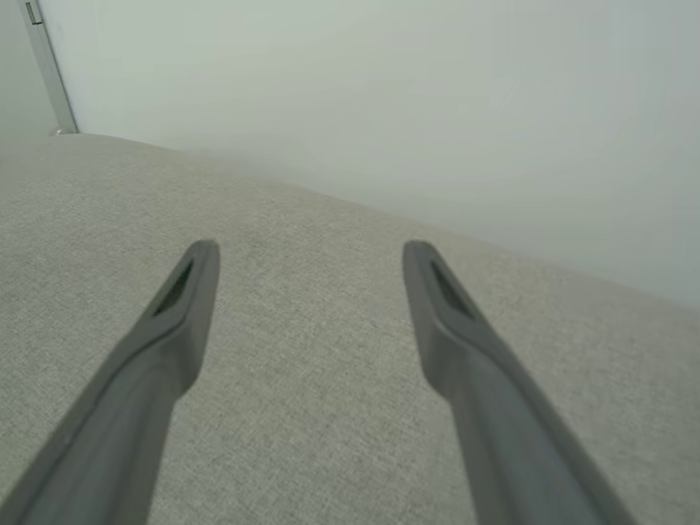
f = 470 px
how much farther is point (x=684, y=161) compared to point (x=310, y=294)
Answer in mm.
121
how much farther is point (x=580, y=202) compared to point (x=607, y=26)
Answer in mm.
86
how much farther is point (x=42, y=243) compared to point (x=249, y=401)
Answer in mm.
96
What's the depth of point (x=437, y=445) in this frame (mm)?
215
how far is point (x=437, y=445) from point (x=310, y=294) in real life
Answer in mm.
118
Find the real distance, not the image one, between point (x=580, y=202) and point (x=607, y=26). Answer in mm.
161
